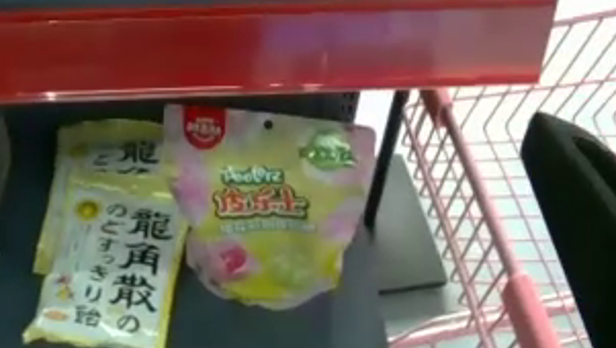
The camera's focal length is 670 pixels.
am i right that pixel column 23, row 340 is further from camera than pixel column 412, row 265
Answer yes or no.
no
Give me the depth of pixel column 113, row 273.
approx. 24.4 inches
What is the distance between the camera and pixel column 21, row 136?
approx. 28.8 inches
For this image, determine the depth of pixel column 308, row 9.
approx. 11.0 inches
